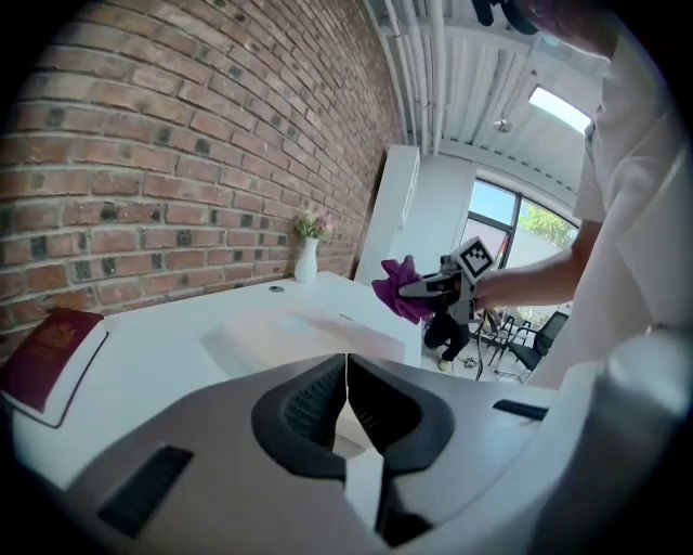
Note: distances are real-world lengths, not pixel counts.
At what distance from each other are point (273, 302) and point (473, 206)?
3458 millimetres

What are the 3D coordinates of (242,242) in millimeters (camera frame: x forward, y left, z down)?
(500, 360, -114)

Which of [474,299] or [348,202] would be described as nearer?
[474,299]

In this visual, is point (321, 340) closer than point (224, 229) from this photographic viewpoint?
Yes

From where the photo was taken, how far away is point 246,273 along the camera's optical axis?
0.555 metres

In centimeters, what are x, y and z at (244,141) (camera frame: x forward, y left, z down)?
(36.2, 31.0, -40.3)

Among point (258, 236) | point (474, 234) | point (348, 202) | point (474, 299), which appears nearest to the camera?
point (474, 299)

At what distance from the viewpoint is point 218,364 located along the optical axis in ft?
0.773

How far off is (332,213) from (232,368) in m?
0.930

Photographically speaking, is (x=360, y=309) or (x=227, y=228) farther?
(x=360, y=309)

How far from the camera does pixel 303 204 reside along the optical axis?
71.7 cm

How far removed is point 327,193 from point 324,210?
98 millimetres

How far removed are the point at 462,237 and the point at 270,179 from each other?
3.169m

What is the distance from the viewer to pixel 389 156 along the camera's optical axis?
52.00 inches

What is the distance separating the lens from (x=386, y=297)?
1.123 ft

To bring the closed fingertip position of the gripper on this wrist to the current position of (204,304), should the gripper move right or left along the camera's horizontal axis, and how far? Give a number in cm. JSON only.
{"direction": "left", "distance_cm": 41.5}

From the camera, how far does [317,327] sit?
354 mm

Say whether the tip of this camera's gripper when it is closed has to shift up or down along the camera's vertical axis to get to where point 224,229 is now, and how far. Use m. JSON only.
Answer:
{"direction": "up", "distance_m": 0.196}

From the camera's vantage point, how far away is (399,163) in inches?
51.24

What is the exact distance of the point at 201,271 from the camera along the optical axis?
39.7cm

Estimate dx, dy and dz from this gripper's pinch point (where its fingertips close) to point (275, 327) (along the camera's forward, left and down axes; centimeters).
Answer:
(19.5, 15.2, 5.1)

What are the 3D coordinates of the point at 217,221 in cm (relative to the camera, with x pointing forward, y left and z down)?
(39.6, 38.3, -15.9)

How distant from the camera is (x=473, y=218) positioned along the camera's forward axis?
2455 millimetres

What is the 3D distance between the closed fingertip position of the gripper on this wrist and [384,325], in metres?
0.492

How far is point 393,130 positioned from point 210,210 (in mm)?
2000

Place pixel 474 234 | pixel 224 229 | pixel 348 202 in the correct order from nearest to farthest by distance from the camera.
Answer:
pixel 224 229
pixel 348 202
pixel 474 234

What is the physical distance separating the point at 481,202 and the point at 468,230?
0.608 m
